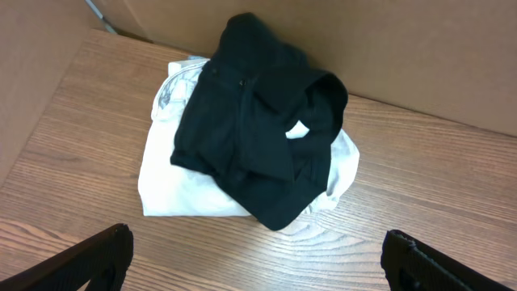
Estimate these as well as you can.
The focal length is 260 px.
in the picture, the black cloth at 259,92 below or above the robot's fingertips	above
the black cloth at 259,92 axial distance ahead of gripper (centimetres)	26.0
